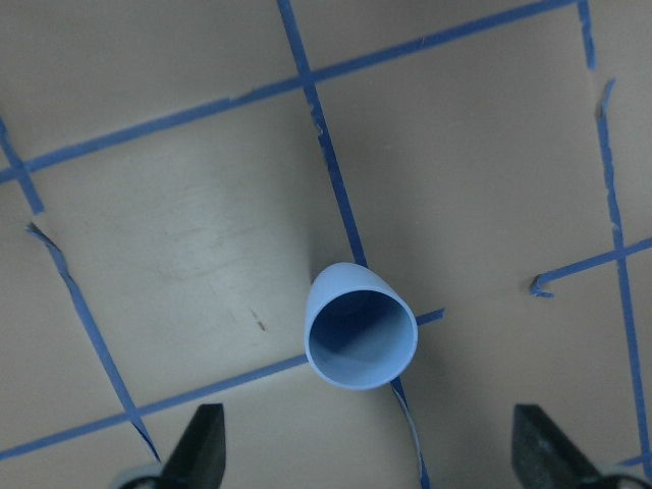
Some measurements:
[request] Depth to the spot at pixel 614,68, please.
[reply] 40.8 cm.
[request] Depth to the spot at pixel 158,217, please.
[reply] 39.6 cm.
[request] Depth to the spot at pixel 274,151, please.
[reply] 39.3 cm.
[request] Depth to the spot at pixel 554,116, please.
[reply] 41.2 cm.
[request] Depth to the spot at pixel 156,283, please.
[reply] 40.9 cm.
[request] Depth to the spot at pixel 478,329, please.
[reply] 45.4 cm.
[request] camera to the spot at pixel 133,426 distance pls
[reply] Depth: 43.9 cm.
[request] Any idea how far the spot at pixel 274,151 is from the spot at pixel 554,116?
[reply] Just about 24.5 cm.
